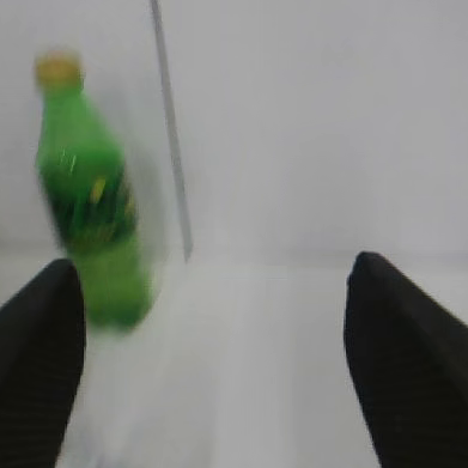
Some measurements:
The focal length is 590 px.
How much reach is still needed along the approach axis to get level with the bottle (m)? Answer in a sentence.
The forward offset of the bottle from the gripper's fingertips along the approach axis is 0.239 m.
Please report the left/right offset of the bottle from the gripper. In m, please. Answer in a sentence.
The lateral offset of the bottle from the gripper fingertips is 0.080 m to the left.
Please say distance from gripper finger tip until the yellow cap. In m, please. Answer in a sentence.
The gap between the jaw tips and the yellow cap is about 0.269 m.
